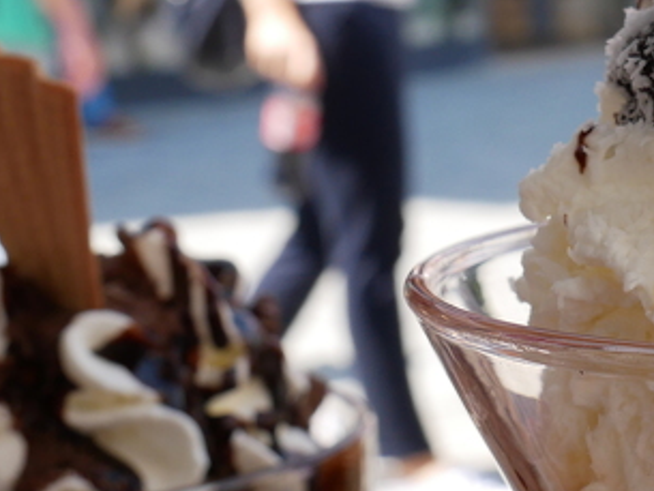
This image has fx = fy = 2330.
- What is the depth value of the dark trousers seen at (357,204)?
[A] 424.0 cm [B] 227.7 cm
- A
